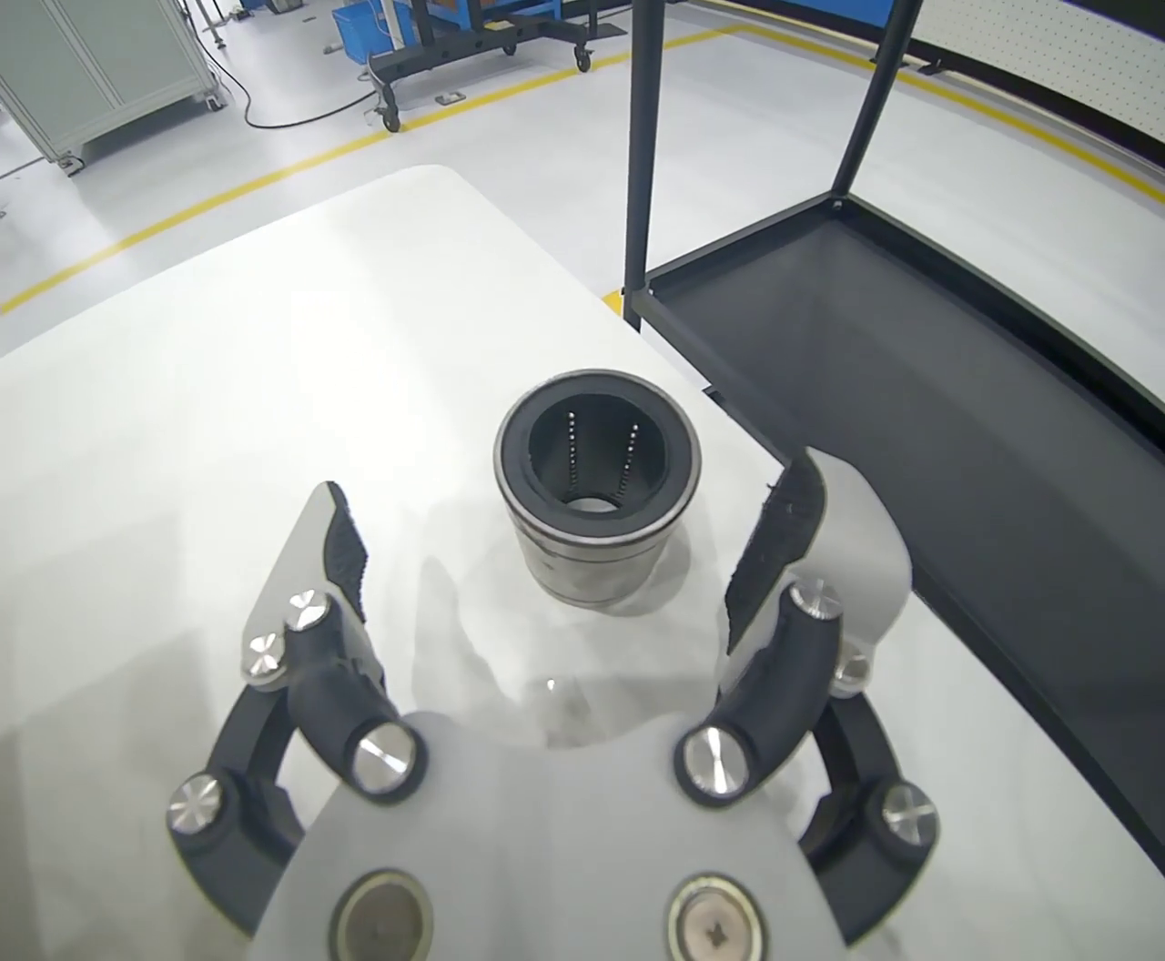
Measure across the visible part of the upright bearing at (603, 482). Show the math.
Physical size ≈ 4.5 cm
Opposite edges: (511, 516), (699, 449)
Apparent size = √((699 − 511)² + (516 − 449)²) = 200 px
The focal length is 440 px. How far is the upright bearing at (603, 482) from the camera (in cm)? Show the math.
Distance from the camera = focal length × physical size ÷ apparent size = 440 × 4.5 ÷ 200 = 9.9 cm
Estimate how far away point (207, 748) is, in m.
0.136
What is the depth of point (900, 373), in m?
0.439
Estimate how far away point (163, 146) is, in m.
2.029
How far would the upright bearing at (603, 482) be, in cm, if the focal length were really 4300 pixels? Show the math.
Distance from the camera = focal length × physical size ÷ apparent size = 4300 × 4.5 ÷ 200 = 96.8 cm
